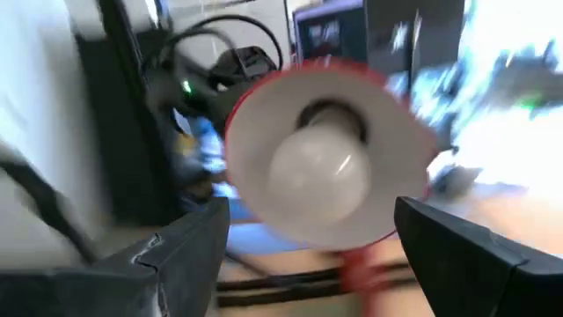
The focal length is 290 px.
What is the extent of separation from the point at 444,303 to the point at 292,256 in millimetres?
848

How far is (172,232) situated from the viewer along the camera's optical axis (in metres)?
0.07

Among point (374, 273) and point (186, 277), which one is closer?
point (186, 277)

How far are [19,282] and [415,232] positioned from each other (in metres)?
0.09

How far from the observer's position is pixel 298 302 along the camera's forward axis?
0.73 metres

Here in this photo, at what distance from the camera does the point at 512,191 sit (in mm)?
975

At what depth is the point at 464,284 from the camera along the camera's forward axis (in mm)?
70

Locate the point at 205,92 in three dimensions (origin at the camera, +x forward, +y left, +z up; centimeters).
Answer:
(33.0, 9.5, 7.8)

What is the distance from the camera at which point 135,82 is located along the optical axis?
497 millimetres

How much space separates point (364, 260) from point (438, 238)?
0.74 metres

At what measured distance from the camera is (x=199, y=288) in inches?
3.13

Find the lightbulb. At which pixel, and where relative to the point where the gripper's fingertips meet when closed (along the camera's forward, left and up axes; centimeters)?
(321,172), offset (7.4, -1.1, 1.0)

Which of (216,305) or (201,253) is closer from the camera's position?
(201,253)

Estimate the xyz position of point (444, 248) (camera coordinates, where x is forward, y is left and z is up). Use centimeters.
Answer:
(7.7, -4.3, -2.4)

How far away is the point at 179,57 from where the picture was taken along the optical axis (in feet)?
1.05

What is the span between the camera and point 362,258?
0.76 m

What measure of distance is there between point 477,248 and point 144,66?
0.55 m

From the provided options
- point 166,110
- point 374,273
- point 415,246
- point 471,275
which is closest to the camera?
point 471,275
